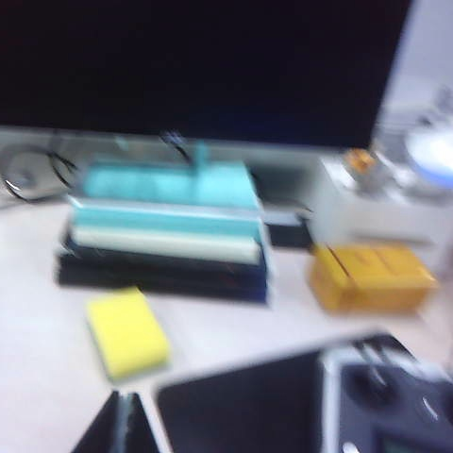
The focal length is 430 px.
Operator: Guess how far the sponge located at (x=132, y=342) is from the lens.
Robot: 47.6 cm
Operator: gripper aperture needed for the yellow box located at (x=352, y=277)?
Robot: 9.2 cm
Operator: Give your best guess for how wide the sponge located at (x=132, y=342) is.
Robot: 7.3 cm
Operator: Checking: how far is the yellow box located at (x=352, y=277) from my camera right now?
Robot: 54.7 cm
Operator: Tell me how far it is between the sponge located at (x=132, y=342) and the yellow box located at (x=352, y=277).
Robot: 29.0 cm
